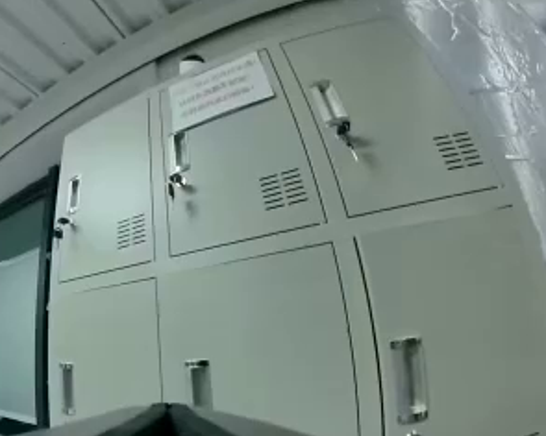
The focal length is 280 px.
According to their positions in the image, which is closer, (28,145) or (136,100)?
(136,100)

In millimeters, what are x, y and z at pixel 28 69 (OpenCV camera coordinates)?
(-1389, -1030, 1234)

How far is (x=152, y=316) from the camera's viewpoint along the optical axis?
16.34 inches

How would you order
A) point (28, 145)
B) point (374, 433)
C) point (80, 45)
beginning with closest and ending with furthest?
point (374, 433), point (80, 45), point (28, 145)

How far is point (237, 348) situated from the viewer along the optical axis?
0.381m

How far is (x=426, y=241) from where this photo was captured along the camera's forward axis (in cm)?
40.8

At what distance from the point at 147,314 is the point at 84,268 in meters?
0.193

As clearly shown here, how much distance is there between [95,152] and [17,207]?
6.769 ft

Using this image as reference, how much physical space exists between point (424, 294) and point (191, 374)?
35.4 centimetres

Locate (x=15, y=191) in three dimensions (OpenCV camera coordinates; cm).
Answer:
(-213.1, -33.8, 173.8)

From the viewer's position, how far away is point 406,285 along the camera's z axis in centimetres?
38.8

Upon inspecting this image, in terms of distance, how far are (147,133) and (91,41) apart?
1.339 meters

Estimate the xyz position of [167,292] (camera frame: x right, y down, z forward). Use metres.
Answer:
(-0.170, 0.123, 0.428)

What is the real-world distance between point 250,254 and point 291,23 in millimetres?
1359

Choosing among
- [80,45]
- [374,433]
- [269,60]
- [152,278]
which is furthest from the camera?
[80,45]

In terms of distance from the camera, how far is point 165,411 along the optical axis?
0.293ft

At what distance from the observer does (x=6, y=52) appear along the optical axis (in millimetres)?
1070

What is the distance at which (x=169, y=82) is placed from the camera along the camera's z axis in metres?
0.629

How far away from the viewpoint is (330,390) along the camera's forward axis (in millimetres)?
346

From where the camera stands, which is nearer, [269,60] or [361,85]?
[361,85]

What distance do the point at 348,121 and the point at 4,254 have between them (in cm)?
260.4

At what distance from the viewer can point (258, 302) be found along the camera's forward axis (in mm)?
405

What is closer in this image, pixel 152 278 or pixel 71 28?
pixel 152 278
